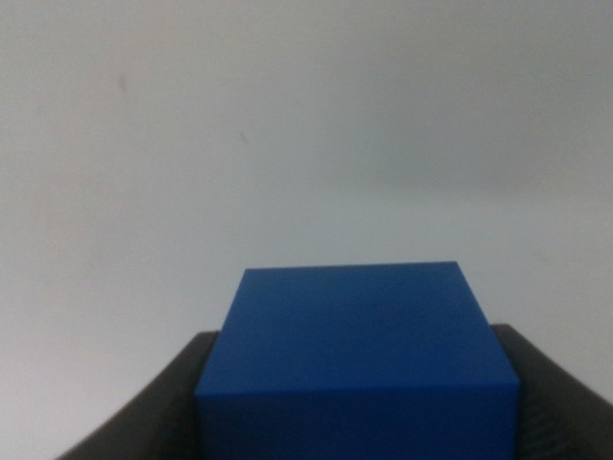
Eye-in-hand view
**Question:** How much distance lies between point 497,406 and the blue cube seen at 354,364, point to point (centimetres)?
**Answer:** 2.4

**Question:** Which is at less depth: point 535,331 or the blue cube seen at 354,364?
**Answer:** blue cube seen at 354,364

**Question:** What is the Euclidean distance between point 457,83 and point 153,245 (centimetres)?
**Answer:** 11.0

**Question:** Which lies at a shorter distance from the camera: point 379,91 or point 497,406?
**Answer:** point 497,406

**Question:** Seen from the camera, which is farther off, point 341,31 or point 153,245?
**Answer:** point 153,245

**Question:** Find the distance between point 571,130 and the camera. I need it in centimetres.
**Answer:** 17.6

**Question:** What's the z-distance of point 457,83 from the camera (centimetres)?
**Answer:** 17.2

